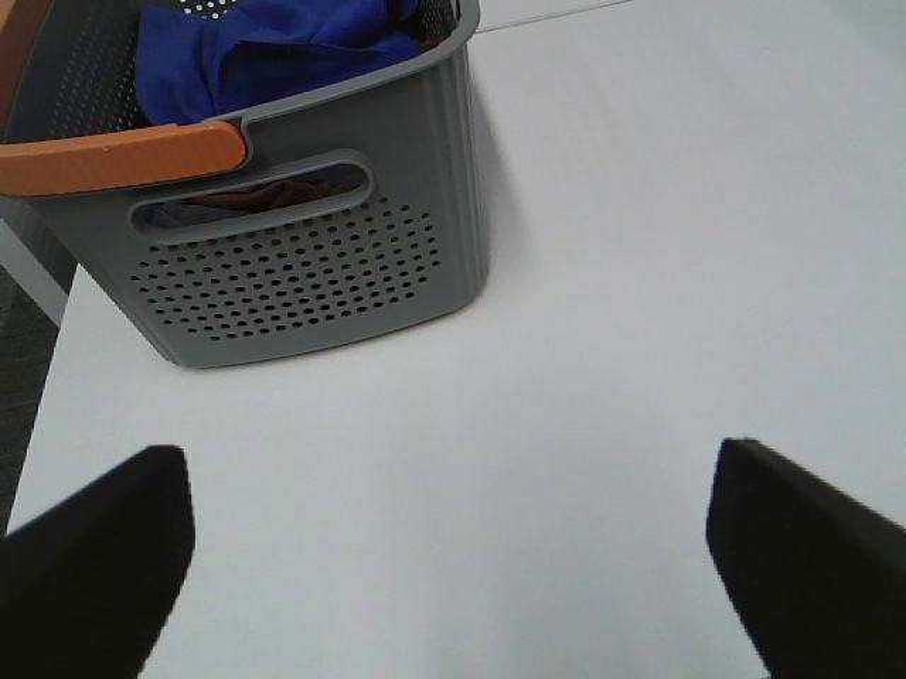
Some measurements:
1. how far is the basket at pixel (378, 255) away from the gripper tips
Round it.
11 inches.
